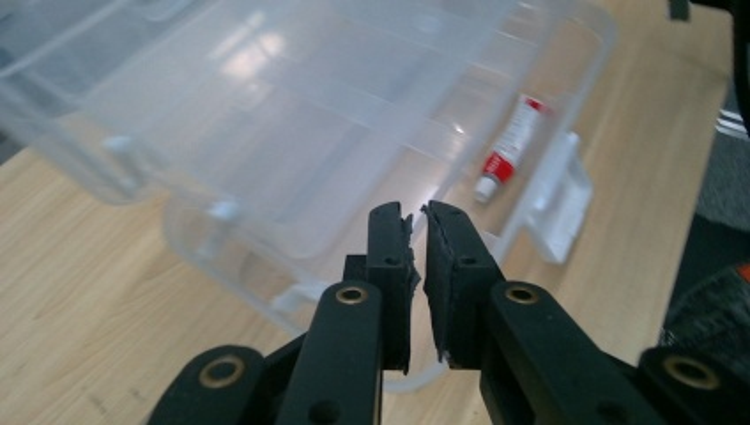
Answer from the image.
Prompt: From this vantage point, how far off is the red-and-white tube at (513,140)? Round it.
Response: Estimated at 34 centimetres.

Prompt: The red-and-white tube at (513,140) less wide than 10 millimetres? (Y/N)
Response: N.

